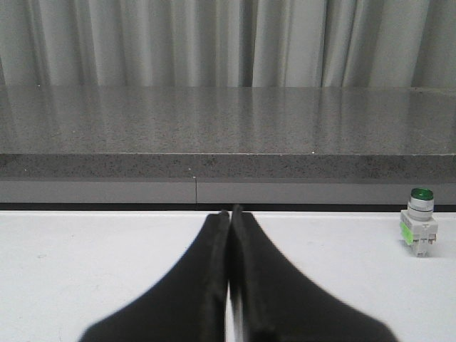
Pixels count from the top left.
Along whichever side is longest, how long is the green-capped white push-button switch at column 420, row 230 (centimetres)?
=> 8.5
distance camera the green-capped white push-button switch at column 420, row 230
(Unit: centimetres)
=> 42.2
